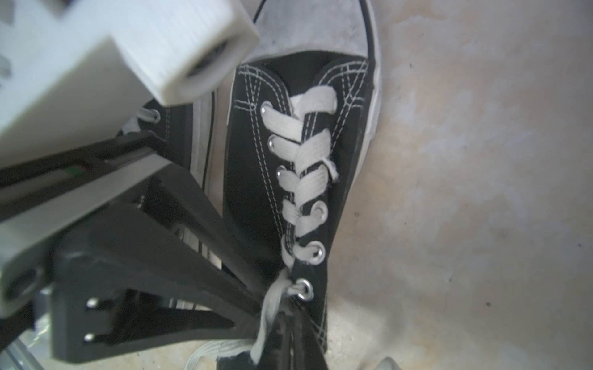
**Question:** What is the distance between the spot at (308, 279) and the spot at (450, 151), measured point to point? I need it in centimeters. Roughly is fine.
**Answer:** around 10 cm

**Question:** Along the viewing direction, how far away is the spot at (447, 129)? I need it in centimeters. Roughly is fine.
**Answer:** around 12 cm

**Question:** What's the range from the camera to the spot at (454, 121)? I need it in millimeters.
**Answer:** around 115 mm

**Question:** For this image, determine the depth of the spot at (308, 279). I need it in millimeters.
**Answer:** around 87 mm

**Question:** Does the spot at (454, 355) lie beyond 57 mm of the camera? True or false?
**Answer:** true

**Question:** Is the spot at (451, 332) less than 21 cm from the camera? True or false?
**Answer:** true

